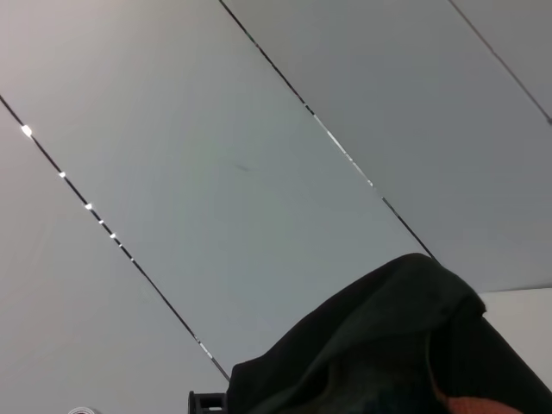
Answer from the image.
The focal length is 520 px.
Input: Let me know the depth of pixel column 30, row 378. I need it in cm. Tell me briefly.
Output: The depth is 75.7 centimeters.
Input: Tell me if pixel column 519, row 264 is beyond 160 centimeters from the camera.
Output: No.
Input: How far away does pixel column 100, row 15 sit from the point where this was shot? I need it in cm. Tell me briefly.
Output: Roughly 87.7 centimeters.
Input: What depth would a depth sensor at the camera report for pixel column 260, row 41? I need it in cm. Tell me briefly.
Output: It's roughly 92.3 centimeters from the lens.
